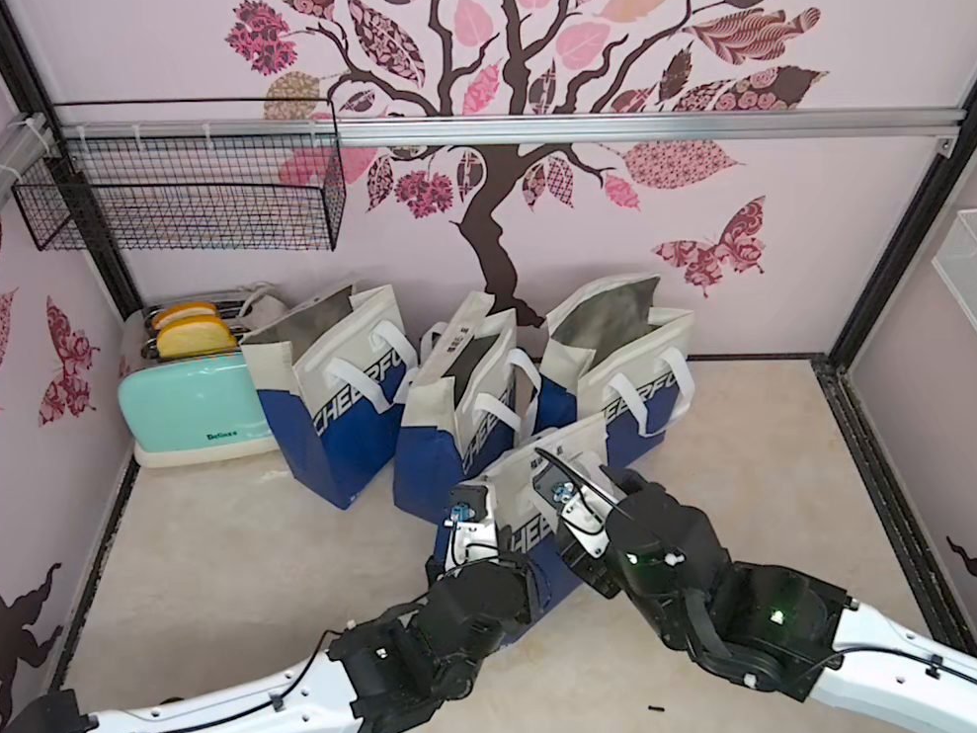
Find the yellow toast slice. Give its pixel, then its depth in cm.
(187, 337), 99.7 cm
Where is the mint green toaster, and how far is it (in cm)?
(174, 409), 99.7 cm
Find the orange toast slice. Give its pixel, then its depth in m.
(174, 311), 1.026 m
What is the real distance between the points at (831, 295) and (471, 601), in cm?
94.5
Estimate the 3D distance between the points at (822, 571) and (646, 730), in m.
0.342
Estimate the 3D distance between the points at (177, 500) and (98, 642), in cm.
22.7
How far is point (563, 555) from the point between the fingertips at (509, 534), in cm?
13.2
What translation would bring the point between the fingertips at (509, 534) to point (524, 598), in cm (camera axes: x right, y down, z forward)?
0.1, 2.1, -19.8
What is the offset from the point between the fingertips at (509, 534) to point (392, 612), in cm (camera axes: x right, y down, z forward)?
-10.8, 4.1, -16.6
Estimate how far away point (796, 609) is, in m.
0.498
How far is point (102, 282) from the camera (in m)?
1.089
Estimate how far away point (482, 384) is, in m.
0.882
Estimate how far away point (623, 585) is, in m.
0.590
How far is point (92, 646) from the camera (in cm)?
92.5
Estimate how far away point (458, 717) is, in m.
0.865
